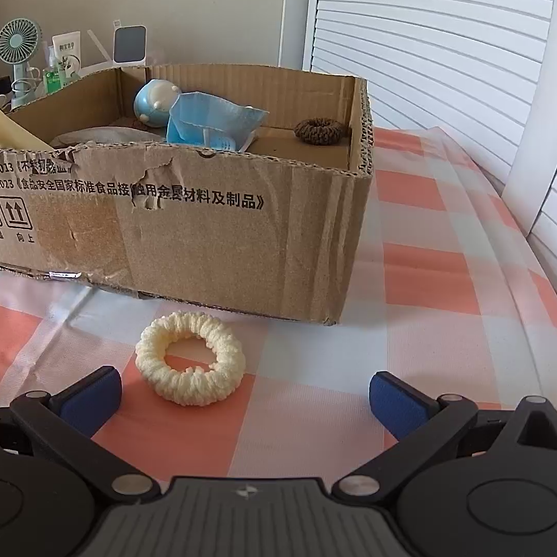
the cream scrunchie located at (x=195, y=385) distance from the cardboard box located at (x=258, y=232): 6 cm
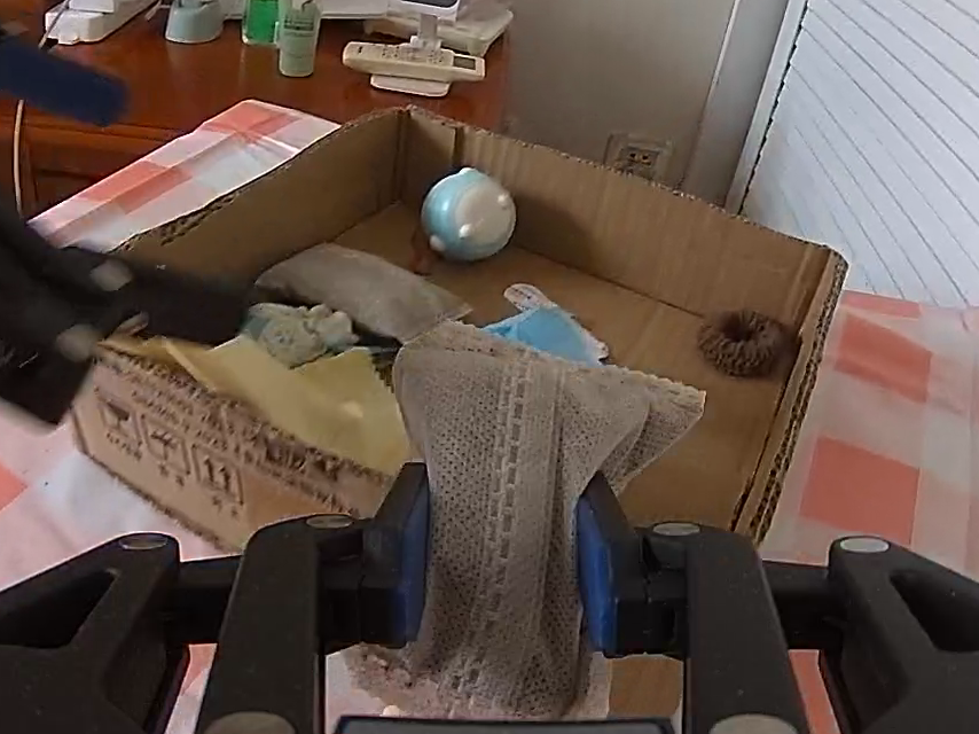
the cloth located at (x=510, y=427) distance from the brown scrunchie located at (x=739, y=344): 26 cm
